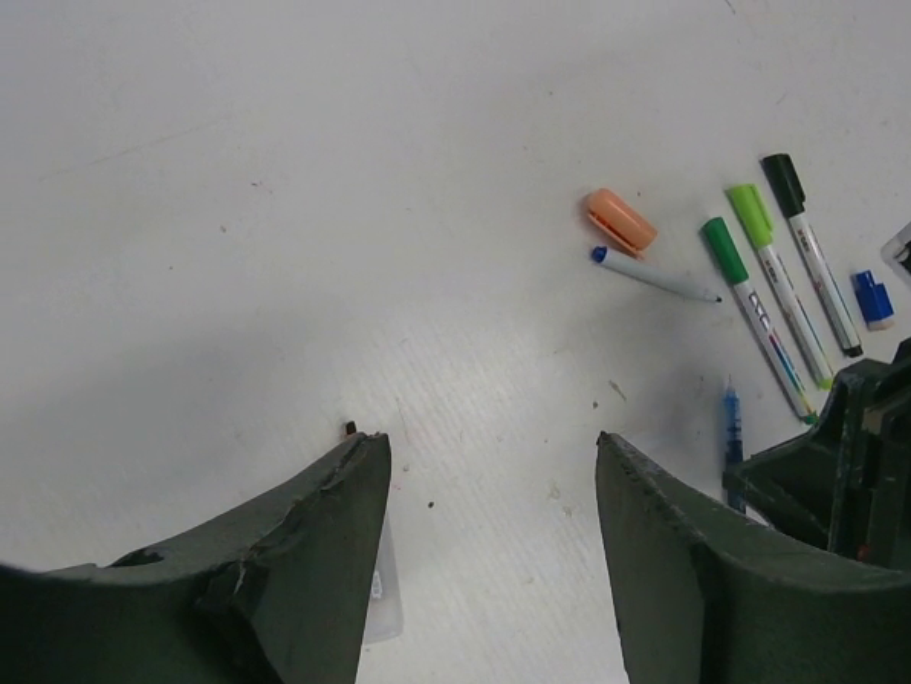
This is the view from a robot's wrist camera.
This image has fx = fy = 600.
> If the photo were rotated 90 degrees clockwise, which would be further right: the blue pen at (731,404) or the blue cap at (872,294)? Answer in JSON.
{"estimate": "the blue cap"}
> If the picture were mirrored top-to-bottom, would the light green pen at (745,198) then sit nearer the bottom edge than the blue pen at (731,404)? Answer in JSON.
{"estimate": "yes"}
> If image x increased to the left instead, would the x of the blue pen at (731,404) minus the x of the blue cap at (872,294) be positive or negative? Answer in JSON.
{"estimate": "positive"}
> Suppose a robot must pull the orange cap at (609,213), not push it, so it ends up further off-centre in the image. Which side of the orange cap at (609,213) should the gripper hold, right or left? Answer in JSON.
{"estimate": "right"}
> Along the image's horizontal, which way should someone push the orange cap at (609,213) to move it toward the blue cap at (872,294), right or left? Answer in JSON.
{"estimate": "right"}
